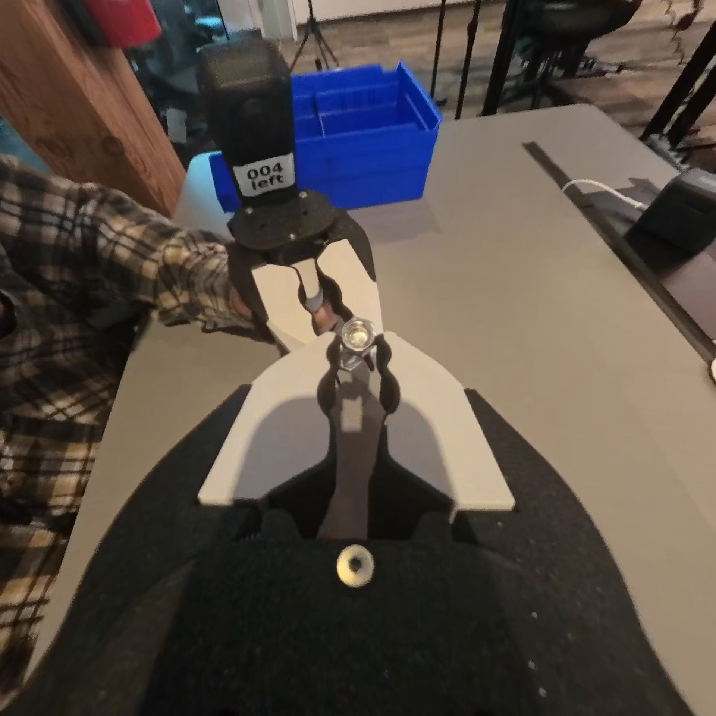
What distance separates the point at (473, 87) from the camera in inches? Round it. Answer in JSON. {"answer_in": 97}
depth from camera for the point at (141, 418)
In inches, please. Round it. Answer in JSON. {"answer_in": 12}
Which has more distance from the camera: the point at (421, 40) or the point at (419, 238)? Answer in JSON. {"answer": "point at (421, 40)"}
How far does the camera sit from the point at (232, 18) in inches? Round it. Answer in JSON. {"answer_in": 127}
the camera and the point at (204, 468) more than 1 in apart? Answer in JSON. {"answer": true}
